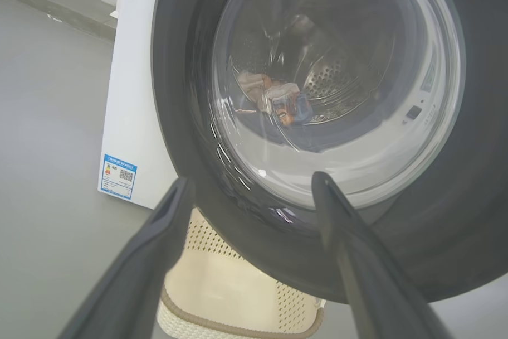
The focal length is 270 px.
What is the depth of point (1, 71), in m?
0.720
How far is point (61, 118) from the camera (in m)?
0.709
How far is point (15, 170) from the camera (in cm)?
55.1
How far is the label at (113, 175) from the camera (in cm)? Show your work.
Real size ≈ 7.4 cm
Opposite edges: (102, 173), (133, 180)
Size in pixels = sqrt((133 - 102)^2 + (180 - 173)^2) = 32 px
Distance = focal length * real size / size in pixels = 270 * 7.4 / 32 = 62.4 cm
